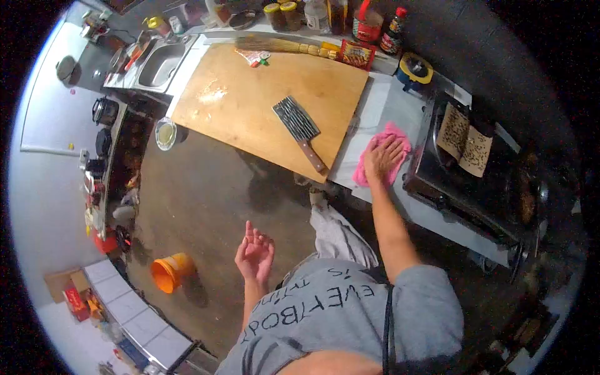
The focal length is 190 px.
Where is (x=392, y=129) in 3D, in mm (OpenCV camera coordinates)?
(303, -196, 577)

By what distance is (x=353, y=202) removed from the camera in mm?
1169

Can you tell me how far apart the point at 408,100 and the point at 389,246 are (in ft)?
1.704

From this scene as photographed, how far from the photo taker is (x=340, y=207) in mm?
1198

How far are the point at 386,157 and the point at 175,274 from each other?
1722 millimetres

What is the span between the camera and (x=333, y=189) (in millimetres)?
1234

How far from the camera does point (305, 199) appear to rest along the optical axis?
1.281 m

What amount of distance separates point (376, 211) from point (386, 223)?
0.056 meters

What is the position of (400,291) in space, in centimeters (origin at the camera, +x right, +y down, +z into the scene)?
(13.1, 13.8, 20.6)

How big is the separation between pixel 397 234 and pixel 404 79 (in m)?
0.566

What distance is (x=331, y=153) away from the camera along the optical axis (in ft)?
1.970

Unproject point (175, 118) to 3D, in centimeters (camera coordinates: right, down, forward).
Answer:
(-60.0, -32.9, 72.4)

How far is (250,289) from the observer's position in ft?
1.305

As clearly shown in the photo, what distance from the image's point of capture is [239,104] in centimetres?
65.6

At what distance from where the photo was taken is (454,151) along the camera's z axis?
0.428 meters

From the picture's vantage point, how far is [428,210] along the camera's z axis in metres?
0.541

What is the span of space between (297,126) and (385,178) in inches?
13.10

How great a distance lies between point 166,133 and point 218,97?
35.4 centimetres
